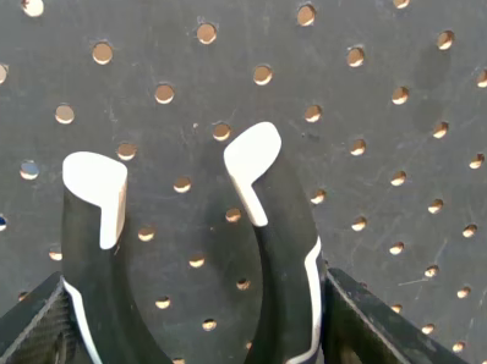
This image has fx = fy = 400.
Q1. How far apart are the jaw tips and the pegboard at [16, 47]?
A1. Approx. 7.3 cm

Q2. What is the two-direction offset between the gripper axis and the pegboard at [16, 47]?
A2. 4.2 cm to the left and 5.5 cm up

